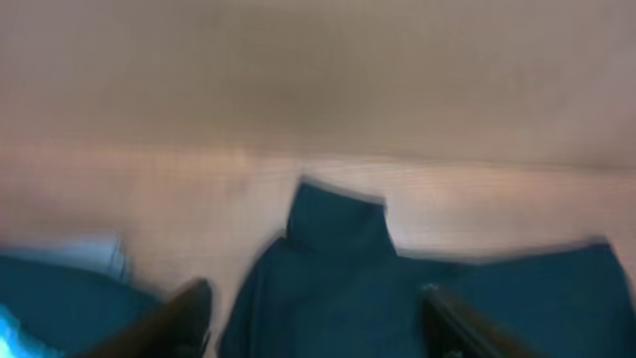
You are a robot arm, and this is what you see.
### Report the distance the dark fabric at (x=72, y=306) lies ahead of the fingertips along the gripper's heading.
17.8 centimetres

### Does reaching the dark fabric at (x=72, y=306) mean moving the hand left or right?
left

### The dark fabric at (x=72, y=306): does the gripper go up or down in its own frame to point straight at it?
down

